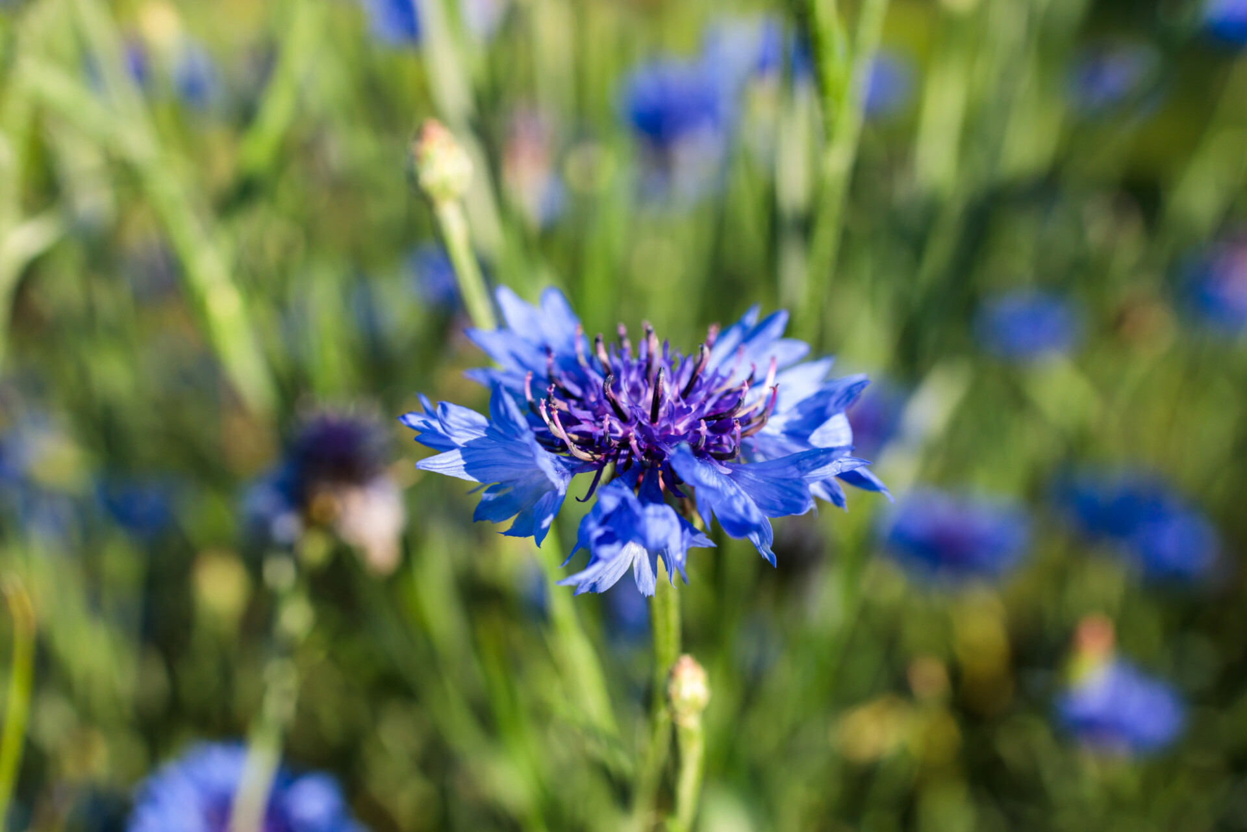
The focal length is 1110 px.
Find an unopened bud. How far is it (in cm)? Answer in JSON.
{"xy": [440, 162], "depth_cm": 10.5}
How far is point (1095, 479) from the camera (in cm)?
23.9
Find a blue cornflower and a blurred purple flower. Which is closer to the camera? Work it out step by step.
Blue cornflower: at (645, 437), depth: about 9.7 cm
Blurred purple flower: at (1141, 522), depth: about 22.7 cm
Depths: 9.7 < 22.7
Answer: blue cornflower
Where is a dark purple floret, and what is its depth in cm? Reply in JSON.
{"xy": [651, 405], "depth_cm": 9.9}
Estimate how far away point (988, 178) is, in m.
0.156
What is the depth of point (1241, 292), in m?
0.267
